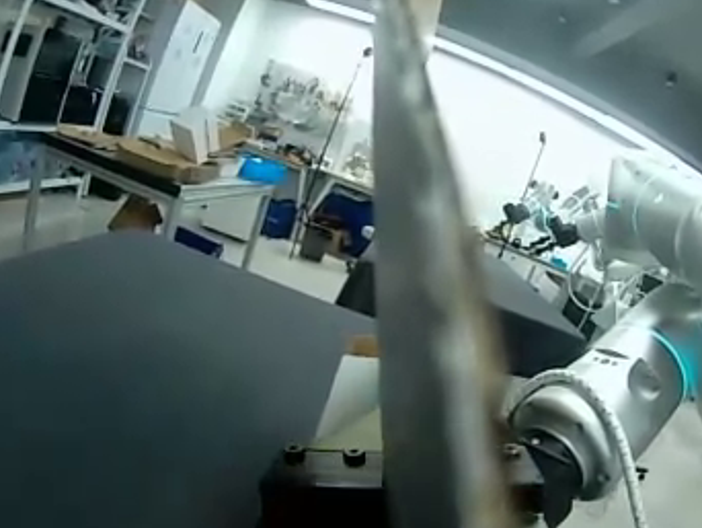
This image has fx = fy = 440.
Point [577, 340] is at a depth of 1150 mm.
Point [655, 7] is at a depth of 2174 mm.
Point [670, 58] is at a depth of 3199 mm.
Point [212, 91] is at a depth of 4193 mm.
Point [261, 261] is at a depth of 3342 mm.
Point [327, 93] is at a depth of 4614 mm.
